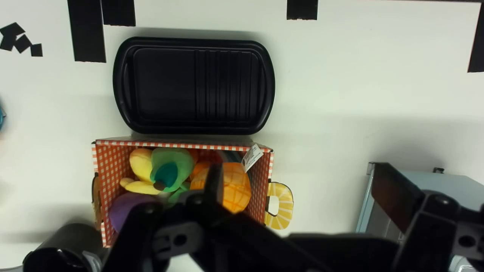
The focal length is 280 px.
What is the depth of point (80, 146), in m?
0.49
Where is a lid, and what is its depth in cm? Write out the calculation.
Location: (194, 85)
Endpoints: (113, 84), (274, 89)
Apparent size = sqrt((274 - 113)^2 + (89 - 84)^2) = 161 px
True size: about 25.8 cm
Depth = focal length * true size / apparent size = 280 * 25.8 / 161 = 44.9 cm
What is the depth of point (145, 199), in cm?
44.2
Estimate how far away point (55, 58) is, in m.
0.45
